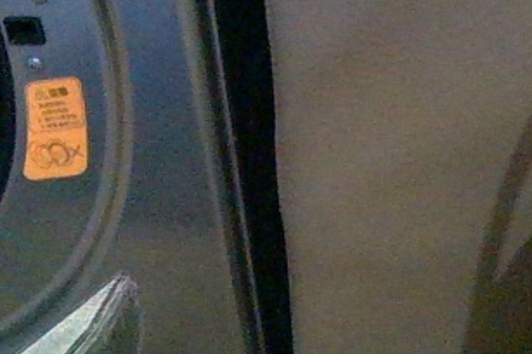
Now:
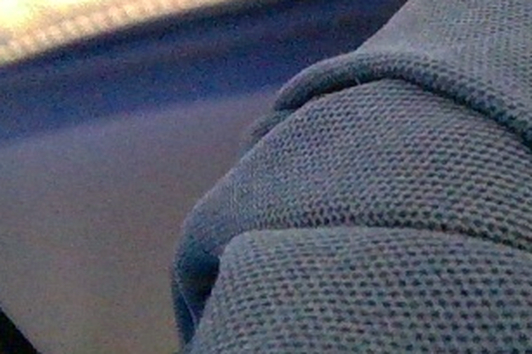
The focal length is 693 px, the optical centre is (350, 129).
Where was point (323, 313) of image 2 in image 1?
moved
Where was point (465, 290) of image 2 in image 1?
moved
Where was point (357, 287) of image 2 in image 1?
moved
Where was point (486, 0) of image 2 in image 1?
out of view
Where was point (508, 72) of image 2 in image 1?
out of view
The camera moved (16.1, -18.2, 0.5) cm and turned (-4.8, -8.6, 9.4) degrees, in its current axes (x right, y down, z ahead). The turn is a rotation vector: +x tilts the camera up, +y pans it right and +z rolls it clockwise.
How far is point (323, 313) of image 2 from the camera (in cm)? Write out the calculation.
Match in image 1: it moved, so can't triangulate
Estimated depth ≈ 5.7 cm
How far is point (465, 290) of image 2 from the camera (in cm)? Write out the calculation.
Match in image 1: it moved, so can't triangulate
Estimated depth ≈ 5.6 cm
